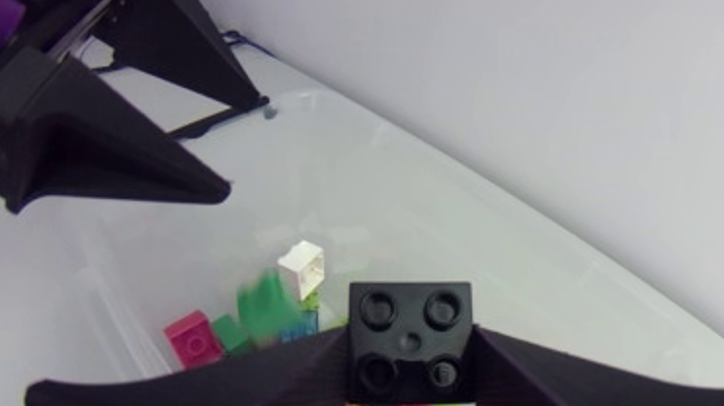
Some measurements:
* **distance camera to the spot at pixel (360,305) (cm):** 10.3
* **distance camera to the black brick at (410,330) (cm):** 10.2
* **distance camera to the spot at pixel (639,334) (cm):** 35.7
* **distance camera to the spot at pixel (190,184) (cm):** 14.2
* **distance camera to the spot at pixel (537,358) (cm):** 6.8
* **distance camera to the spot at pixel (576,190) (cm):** 45.7
